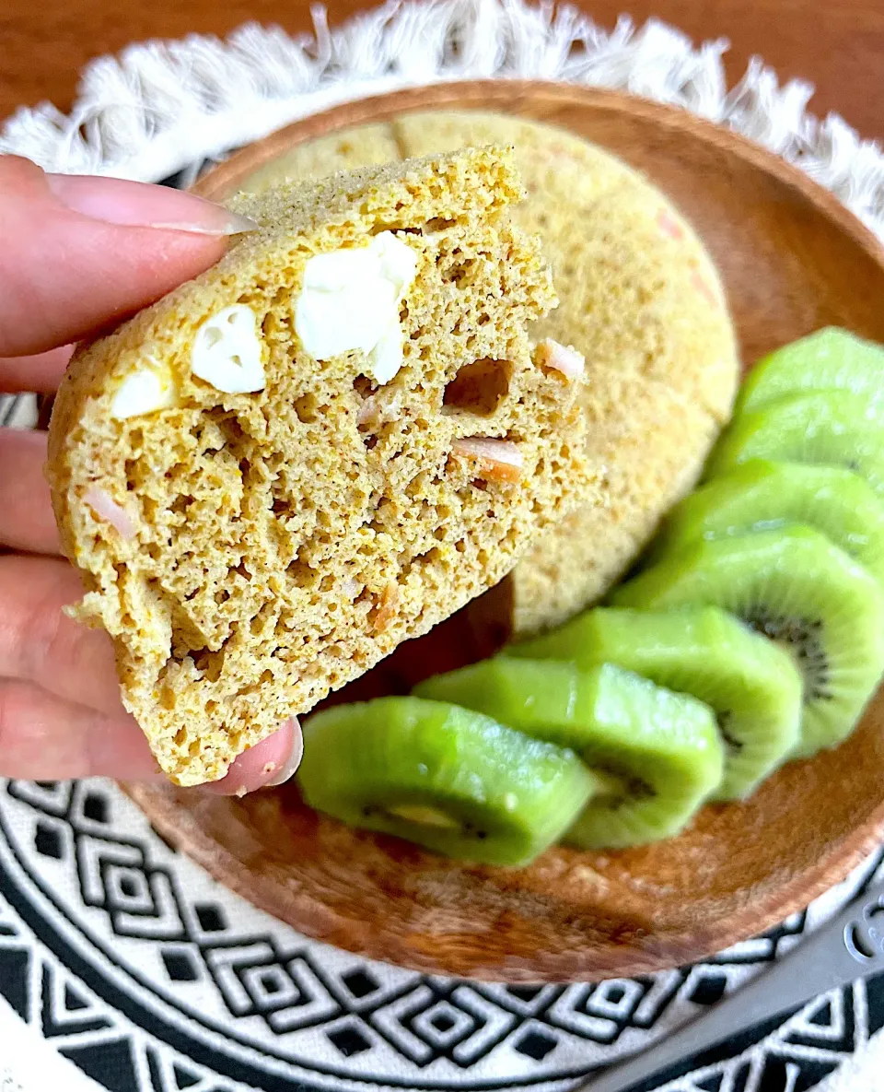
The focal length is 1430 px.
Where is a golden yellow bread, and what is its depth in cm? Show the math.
Pixel: (314, 450)
Edges: (127, 703), (516, 170)
Span in the image = √((516 - 127)² + (703 - 170)²) = 660 px
Real span ≈ 7.5 cm
Depth = focal length · real span / span in the image = 1430 · 7.5 / 660 = 16.2 cm
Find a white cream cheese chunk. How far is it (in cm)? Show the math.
Pixel: (357, 302)
Edges: (340, 354), (381, 231)
Span in the image = √((381 - 340)² + (354 - 231)²) = 130 px
Real span ≈ 1.4 cm
Depth = focal length · real span / span in the image = 1430 · 1.4 / 130 = 15.4 cm
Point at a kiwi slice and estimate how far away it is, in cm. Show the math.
Pixel: (608, 737)
Edges: (464, 667), (706, 796)
Span in the image = √((706 - 464)² + (796 - 667)²) = 274 px
Real span ≈ 4.0 cm
Depth = focal length · real span / span in the image = 1430 · 4.0 / 274 = 20.9 cm
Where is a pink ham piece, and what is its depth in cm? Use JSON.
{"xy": [491, 456], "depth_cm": 17.5}
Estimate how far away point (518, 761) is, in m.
0.208
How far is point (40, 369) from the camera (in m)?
0.234
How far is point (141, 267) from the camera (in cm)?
17.0
